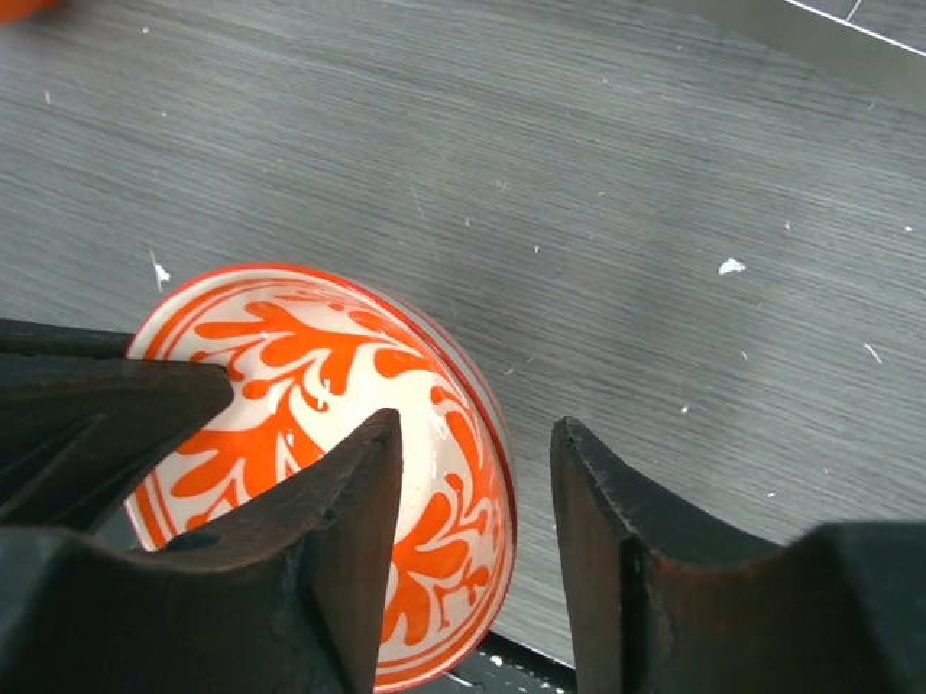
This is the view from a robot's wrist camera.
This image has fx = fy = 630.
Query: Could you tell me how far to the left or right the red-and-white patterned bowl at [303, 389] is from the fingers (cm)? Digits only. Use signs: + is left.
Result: 5
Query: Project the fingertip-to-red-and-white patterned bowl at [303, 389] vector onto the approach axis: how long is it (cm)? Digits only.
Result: 3
